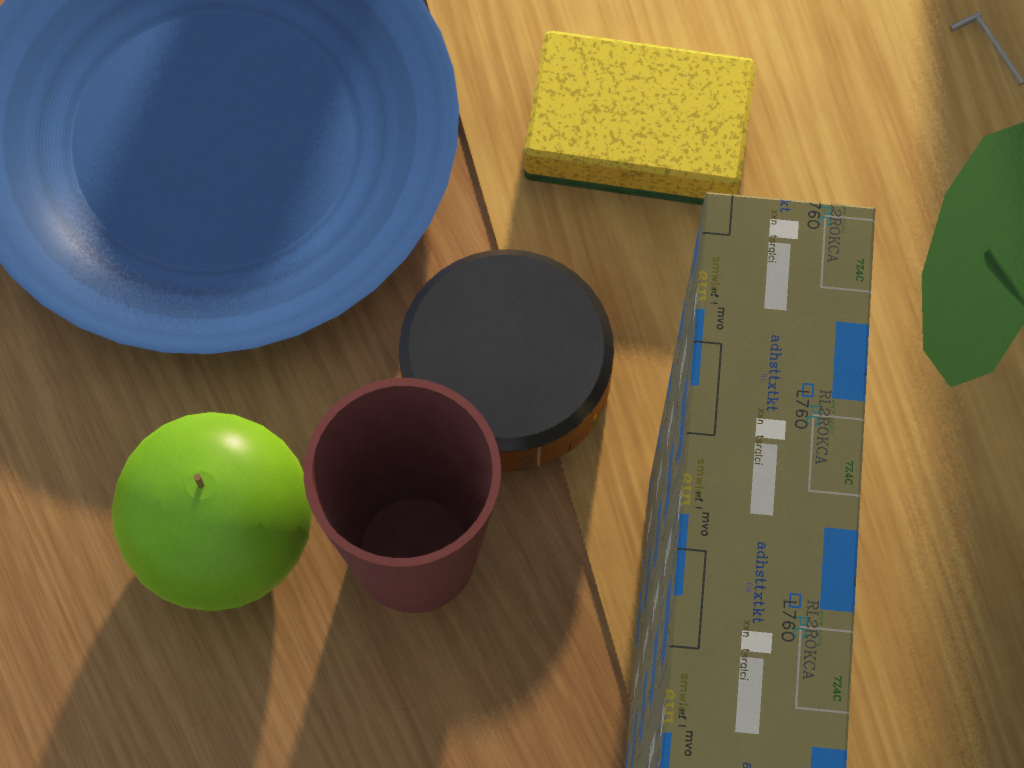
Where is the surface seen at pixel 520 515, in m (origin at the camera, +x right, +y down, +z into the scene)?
(0.003, 0.053, 0.919)

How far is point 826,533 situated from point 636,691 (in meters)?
0.233

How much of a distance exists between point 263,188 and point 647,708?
1.109 ft

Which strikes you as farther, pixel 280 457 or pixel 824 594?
pixel 280 457

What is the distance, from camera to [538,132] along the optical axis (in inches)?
37.06

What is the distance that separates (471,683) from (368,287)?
0.164 m

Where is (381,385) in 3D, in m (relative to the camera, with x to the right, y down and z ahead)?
(-0.047, 0.001, 0.820)

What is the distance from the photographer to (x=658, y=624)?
695mm

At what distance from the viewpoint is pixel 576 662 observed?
2.949ft

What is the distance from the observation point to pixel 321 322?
922 mm

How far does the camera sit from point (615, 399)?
0.932m

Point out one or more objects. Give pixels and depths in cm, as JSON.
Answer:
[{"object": "sponge", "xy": [638, 118], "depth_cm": 94.3}, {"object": "cup", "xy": [404, 489], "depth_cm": 90.7}]

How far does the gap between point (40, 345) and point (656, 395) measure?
25.3 cm

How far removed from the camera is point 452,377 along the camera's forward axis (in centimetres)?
89.8

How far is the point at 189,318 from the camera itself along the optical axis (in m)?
0.930

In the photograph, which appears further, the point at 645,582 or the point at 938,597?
the point at 938,597

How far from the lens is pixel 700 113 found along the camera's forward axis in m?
0.944

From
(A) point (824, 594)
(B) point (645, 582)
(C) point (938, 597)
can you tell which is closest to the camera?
(A) point (824, 594)
